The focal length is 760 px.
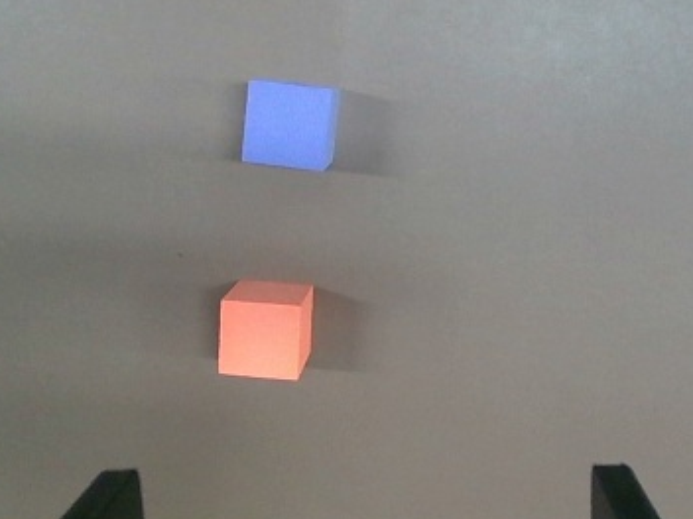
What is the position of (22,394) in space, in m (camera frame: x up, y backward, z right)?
(-0.115, -0.695, -0.278)

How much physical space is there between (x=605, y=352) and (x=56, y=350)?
0.464 m

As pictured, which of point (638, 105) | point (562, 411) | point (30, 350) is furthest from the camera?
point (30, 350)

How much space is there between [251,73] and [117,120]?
0.380ft

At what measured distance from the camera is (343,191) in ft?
2.014

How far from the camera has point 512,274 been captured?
2.016 ft

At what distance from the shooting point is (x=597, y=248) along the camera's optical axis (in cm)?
60.0

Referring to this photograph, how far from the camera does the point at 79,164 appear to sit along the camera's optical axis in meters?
0.634

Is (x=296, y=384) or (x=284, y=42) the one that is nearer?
(x=284, y=42)

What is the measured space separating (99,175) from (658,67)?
0.452 meters

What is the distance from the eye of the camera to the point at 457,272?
24.40 inches

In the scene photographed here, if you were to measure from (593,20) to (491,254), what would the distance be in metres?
0.200

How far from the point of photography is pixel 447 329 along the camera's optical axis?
634 millimetres

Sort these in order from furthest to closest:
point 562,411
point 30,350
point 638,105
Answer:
point 30,350 > point 562,411 > point 638,105

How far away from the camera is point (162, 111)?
614 millimetres

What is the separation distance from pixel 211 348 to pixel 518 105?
0.325 m

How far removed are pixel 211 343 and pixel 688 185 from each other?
1.350 ft

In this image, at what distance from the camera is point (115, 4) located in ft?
1.956

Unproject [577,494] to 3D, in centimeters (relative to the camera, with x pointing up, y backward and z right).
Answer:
(-20.3, -65.8, 20.1)

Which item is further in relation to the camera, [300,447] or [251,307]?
[300,447]

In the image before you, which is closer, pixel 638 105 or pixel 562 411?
pixel 638 105

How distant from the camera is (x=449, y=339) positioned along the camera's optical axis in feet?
2.087

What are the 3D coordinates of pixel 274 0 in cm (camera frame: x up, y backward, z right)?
(19.9, -58.0, -5.5)
